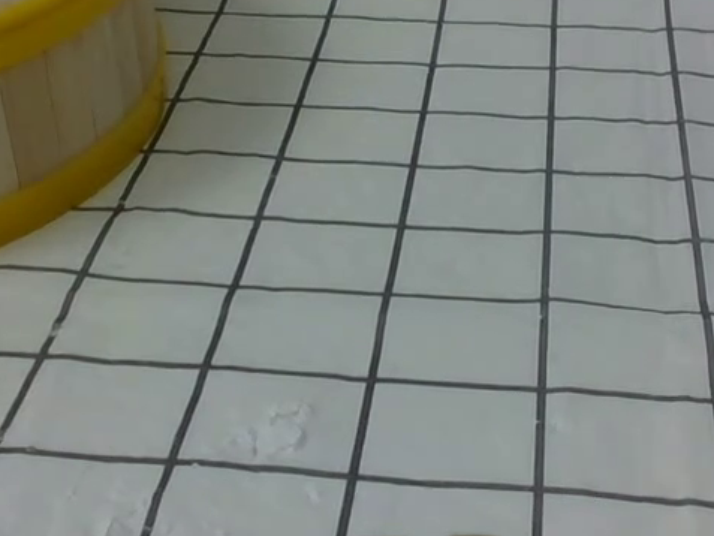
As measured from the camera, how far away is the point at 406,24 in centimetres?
55.4

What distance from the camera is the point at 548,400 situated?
355 mm

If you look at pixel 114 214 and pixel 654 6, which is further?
pixel 654 6

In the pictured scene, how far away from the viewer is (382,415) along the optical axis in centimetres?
35.3

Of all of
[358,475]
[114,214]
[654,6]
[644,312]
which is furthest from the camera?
[654,6]

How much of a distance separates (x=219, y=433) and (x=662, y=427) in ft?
0.373

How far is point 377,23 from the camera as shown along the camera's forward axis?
1.823 feet

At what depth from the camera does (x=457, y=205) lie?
0.437 m

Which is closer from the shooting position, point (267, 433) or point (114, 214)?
point (267, 433)

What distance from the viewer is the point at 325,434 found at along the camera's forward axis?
34.7cm

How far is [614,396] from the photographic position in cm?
35.5

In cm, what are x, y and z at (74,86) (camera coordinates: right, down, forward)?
(-8.9, -5.8, 43.3)

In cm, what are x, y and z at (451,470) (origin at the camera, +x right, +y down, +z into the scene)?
(2.3, 5.0, 33.4)

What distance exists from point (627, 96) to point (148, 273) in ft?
0.634

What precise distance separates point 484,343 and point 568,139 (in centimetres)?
12.0

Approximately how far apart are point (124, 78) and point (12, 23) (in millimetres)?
58

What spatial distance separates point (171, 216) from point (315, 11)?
165 mm

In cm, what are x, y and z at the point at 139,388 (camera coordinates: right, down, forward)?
(-5.8, 3.2, 36.6)

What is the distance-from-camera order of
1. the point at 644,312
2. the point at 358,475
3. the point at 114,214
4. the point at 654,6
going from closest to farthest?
the point at 358,475 < the point at 644,312 < the point at 114,214 < the point at 654,6

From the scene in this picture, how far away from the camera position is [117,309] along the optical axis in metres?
0.398

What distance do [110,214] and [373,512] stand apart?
0.539ft

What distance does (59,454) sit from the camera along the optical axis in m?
0.346

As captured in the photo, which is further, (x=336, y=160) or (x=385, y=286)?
(x=336, y=160)
